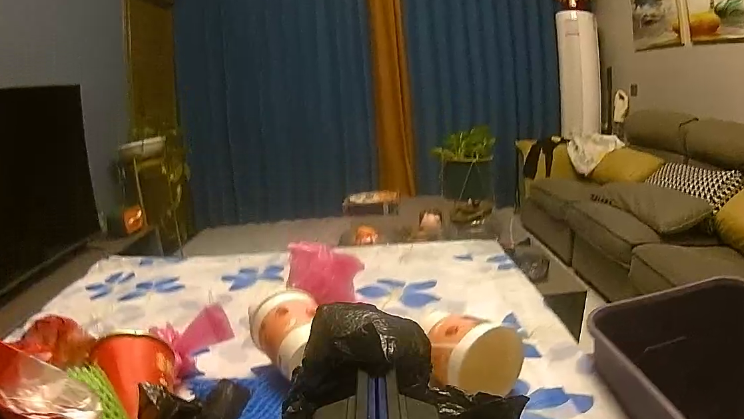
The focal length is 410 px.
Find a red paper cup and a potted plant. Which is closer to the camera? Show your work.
Red paper cup: pixel (130, 359), depth ~ 27.2 cm
Potted plant: pixel (467, 151), depth ~ 143.9 cm
Compare the depths: 27.2 < 143.9
Closer: red paper cup
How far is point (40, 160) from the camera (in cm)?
136.4
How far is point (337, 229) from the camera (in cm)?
309.2
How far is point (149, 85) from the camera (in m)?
2.617
